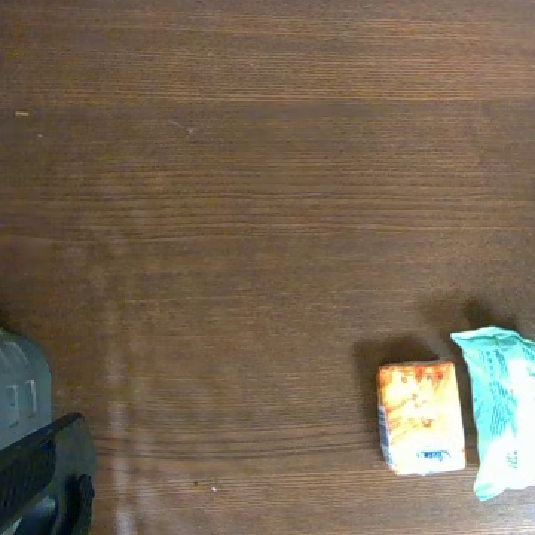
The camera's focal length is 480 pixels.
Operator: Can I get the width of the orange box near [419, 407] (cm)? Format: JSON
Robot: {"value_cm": 5.8}
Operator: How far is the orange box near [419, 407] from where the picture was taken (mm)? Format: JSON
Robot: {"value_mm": 335}
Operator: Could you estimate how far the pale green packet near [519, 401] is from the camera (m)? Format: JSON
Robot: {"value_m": 0.320}
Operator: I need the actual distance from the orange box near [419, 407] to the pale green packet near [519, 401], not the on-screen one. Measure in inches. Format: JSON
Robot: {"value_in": 2.6}
